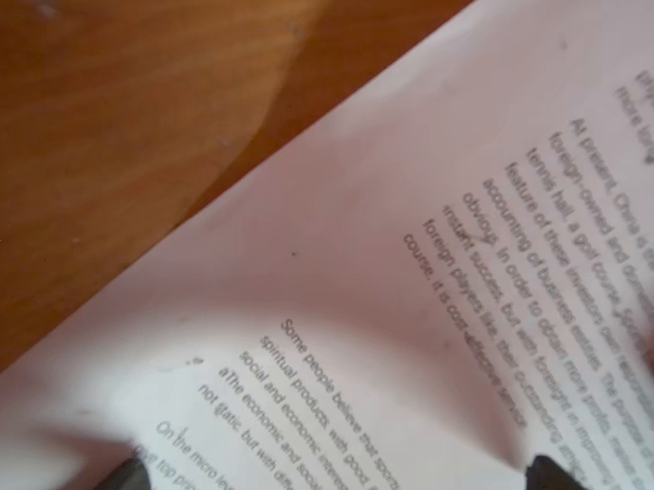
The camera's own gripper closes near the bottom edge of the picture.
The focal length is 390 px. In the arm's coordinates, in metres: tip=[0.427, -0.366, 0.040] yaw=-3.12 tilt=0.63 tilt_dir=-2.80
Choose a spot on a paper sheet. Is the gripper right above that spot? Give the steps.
Paper sheet: at (295, 334)
Going straight down, the gripper lands at: (315, 467)
Error right in the picture ~ -0.002 m
Error up in the picture ~ 0.034 m
Picture right, in the arm's axes = (cos(yaw), sin(yaw)) = (cos(-3.12), sin(-3.12)) = (-1.000, -0.022)
Picture up, in the arm's axes = (-sin(yaw), cos(yaw)) = (0.022, -1.000)
Move = error right * picture right + error up * picture up = -0.002 * (-1.000, -0.022) + 0.034 * (0.022, -1.000) = (0.003, -0.034) m
Target = tip + move = (0.427, -0.366) + (0.003, -0.034) = (0.430, -0.400) m
Length of the move = sqrt(0.003**2 + (-0.034)**2) = 0.034 m
Lined up (within 0.02 m)? 0.034 >= 0.02, so no
